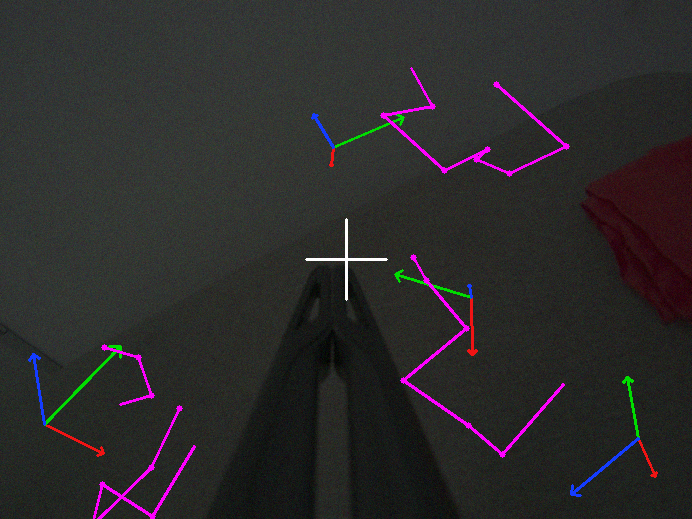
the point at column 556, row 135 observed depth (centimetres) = 37
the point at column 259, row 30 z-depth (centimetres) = 51
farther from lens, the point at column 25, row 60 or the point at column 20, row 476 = point at column 25, row 60
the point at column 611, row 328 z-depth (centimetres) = 19
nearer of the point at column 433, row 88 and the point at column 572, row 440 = point at column 572, row 440
